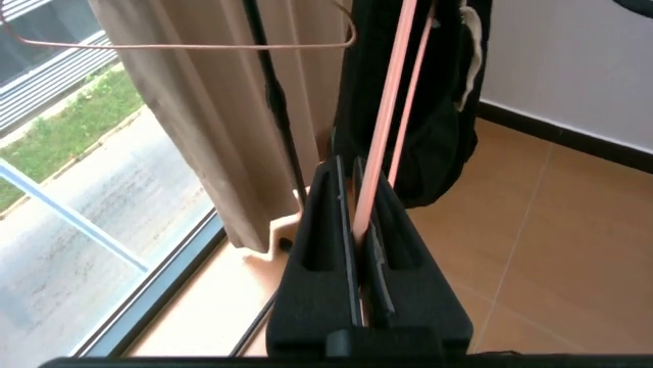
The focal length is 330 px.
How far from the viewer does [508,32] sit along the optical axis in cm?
137.4

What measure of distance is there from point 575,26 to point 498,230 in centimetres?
81.7

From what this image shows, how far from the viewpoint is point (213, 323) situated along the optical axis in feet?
4.13

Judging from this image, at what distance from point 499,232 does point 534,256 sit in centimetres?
14.3

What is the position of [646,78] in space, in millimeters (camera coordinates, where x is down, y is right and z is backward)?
(-394, 1208, -1218)

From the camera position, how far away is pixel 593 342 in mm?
1046

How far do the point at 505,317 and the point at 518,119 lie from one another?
0.97 metres

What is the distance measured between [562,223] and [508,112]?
1.941ft

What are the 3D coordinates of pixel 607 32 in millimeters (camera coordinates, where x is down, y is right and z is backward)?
(-551, 1040, -1188)

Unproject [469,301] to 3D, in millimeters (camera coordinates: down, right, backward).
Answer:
(411, 526, -1164)

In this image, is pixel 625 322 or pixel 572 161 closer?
pixel 625 322

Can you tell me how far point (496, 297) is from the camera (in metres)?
1.17

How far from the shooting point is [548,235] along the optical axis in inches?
50.46

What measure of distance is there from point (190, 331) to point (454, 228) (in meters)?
1.11

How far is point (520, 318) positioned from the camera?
1113 mm

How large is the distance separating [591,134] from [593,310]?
805 millimetres

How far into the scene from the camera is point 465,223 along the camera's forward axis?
1.36 m

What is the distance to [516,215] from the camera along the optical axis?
1.35 m

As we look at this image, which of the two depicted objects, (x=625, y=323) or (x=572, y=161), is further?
(x=572, y=161)

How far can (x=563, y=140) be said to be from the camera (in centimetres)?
154.1
